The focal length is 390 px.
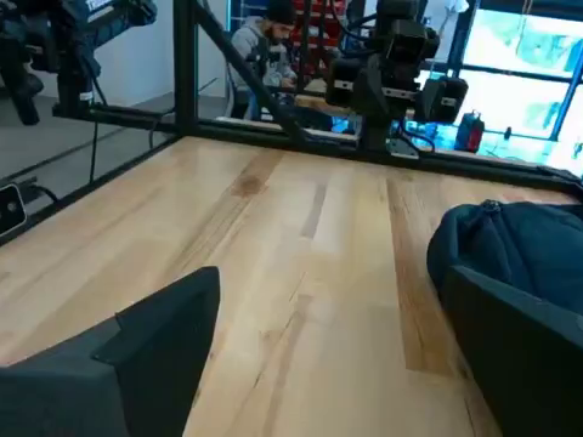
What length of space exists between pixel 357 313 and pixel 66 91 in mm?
711

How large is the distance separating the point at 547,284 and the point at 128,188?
1.604ft

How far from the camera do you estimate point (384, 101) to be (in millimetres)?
489

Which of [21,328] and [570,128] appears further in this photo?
[570,128]

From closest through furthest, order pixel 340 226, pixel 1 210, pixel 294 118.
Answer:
pixel 1 210
pixel 340 226
pixel 294 118

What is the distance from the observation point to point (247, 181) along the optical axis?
595 millimetres

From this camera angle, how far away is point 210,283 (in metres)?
0.098

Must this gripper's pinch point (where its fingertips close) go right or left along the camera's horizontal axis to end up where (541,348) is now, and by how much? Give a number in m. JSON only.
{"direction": "right", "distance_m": 0.030}

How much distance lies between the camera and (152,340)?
2.71 inches

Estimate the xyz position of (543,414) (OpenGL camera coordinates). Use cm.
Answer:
(4.6, -3.5, -6.9)

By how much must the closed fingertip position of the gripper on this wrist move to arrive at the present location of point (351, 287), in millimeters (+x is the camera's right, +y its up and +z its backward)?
(44, -48, -271)

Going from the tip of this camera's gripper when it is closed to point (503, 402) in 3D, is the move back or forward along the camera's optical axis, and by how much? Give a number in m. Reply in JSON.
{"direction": "back", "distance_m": 0.029}

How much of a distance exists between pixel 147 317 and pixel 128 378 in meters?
0.014

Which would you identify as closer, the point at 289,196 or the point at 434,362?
the point at 434,362

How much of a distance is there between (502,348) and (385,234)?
0.407 meters

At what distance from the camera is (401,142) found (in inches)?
29.14

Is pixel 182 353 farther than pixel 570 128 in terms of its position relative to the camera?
No

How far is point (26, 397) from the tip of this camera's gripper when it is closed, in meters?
0.079

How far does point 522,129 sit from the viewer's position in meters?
3.744

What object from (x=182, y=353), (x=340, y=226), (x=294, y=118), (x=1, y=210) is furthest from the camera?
(x=294, y=118)

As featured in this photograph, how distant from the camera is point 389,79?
0.524 m

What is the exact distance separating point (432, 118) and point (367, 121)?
18.1 cm

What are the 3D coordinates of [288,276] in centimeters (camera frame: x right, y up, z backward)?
(-0.2, -5.6, -38.8)

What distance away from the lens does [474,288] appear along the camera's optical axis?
0.293 feet

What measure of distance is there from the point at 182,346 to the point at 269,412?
19.7cm

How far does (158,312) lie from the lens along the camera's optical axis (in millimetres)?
76

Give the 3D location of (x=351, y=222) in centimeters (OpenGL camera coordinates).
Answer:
(7.7, -0.5, -50.3)
